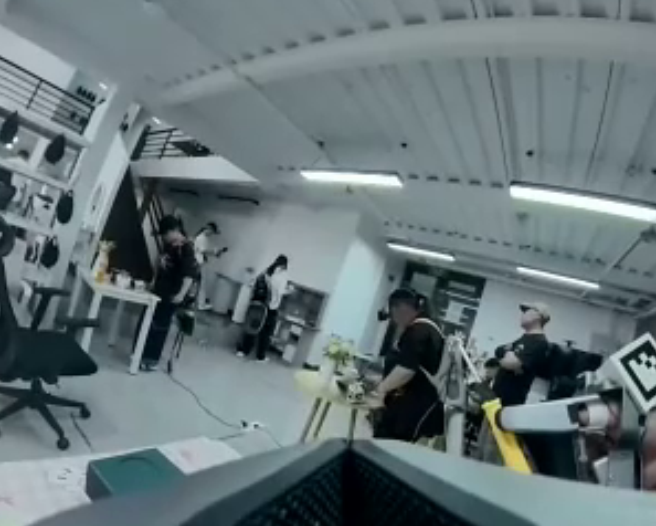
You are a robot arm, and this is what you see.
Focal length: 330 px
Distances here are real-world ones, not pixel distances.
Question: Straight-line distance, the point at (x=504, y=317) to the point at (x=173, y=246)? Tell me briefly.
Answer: Looks like 462cm.

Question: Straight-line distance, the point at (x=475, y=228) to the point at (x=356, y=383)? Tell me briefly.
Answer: Looks like 339cm.

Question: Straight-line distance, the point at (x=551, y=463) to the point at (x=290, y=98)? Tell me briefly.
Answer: Looks like 318cm.

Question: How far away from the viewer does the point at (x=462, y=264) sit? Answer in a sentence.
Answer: Its depth is about 498cm.

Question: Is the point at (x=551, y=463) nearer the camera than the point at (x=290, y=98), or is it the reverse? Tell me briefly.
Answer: The point at (x=551, y=463), I think.

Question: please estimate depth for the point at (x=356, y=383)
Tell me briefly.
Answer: Approximately 187cm.

